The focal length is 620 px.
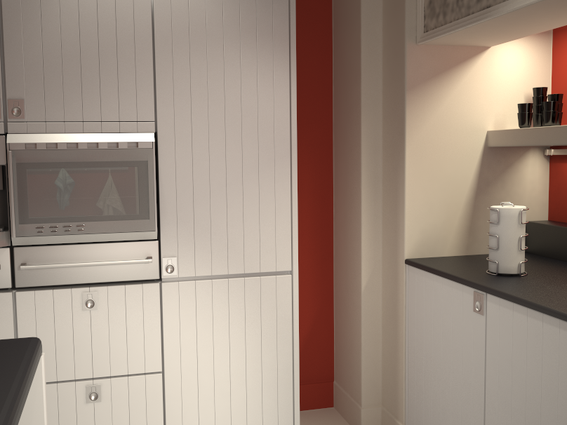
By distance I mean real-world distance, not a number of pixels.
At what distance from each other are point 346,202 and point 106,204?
144 centimetres

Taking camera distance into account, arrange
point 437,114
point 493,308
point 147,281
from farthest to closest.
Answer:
point 437,114 > point 147,281 > point 493,308

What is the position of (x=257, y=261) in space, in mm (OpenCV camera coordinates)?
(-121, 232, 2912)

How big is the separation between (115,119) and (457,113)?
168cm

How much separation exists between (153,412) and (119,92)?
1.45 m

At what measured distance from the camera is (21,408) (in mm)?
1337

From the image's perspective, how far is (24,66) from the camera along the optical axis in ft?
8.40

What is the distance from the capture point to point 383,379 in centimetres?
345

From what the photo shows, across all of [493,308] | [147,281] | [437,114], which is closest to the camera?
[493,308]

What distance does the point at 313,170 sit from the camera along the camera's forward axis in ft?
12.2

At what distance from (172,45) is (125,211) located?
76 cm

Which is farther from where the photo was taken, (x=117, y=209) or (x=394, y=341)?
(x=394, y=341)

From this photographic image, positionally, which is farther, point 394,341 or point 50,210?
point 394,341

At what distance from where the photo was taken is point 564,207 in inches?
128

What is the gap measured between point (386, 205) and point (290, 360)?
38.2 inches

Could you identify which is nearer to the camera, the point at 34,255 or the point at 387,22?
the point at 34,255

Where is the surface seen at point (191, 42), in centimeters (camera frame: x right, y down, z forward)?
(-41, -76, 274)

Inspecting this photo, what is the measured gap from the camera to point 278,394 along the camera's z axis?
9.84 feet

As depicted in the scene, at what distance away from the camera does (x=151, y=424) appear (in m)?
2.84

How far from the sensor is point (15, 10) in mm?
2533

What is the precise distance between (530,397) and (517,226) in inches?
28.8

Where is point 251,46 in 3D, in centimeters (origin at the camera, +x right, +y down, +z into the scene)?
(-15, -75, 282)

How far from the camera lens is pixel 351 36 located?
3.40 metres
